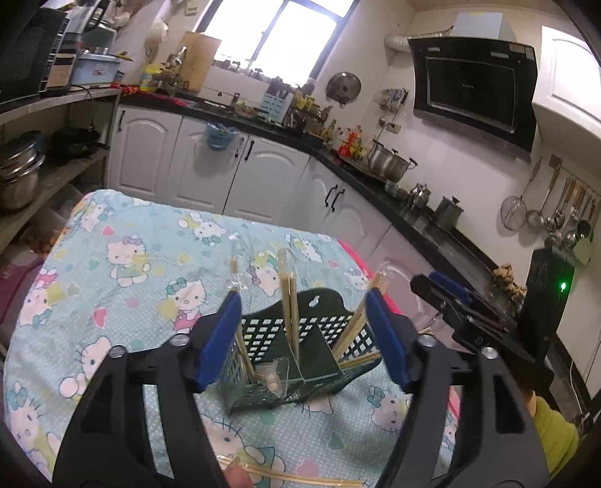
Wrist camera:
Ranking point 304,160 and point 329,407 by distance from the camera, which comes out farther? point 304,160
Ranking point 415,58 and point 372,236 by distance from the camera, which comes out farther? point 415,58
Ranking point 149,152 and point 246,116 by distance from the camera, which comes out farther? point 246,116
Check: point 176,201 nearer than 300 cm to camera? yes
